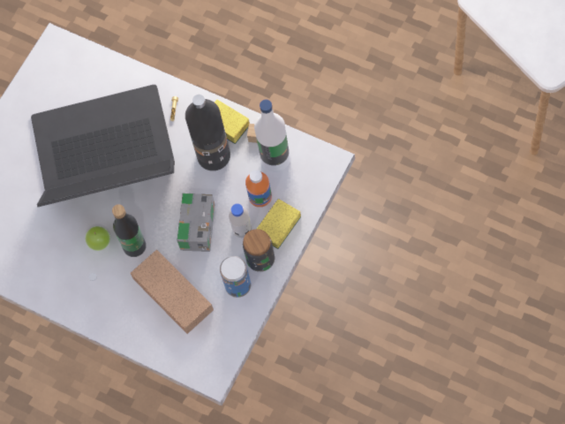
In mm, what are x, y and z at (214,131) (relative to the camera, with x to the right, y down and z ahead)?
(-168, -198, 3505)

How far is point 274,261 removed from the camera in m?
3.573

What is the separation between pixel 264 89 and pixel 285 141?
1.250 metres

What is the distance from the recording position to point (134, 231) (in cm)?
349.7

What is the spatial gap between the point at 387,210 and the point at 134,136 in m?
1.136

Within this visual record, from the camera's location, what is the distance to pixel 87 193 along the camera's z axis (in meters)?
3.494

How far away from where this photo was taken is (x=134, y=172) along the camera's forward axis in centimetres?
361.4

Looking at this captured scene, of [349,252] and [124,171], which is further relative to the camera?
[349,252]

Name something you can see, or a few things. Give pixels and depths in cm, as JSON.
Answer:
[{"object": "box", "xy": [172, 291], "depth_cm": 352.5}]

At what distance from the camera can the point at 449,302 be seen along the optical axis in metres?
4.454

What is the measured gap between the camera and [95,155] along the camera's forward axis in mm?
3726

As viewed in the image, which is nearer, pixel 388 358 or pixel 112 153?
pixel 112 153

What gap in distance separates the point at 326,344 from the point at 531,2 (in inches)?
47.95

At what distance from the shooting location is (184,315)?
137.70 inches

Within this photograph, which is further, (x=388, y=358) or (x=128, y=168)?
(x=388, y=358)

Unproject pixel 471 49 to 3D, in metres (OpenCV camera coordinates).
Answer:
(0.635, -0.547, 4.801)

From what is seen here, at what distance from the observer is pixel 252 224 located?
142.88 inches

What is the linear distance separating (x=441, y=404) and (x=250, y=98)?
1.218 m
